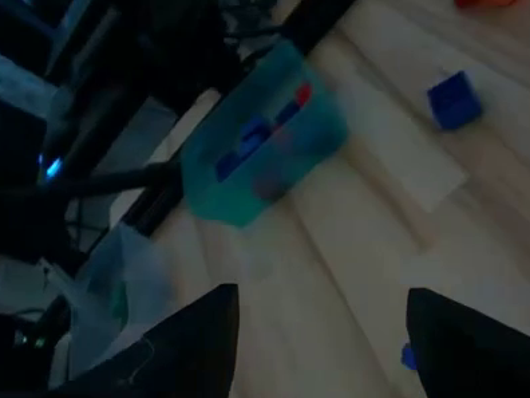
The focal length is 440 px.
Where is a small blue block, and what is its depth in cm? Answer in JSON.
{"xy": [457, 105], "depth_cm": 32.9}
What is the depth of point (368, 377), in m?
0.31
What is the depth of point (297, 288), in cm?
39.8
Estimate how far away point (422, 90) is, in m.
0.39
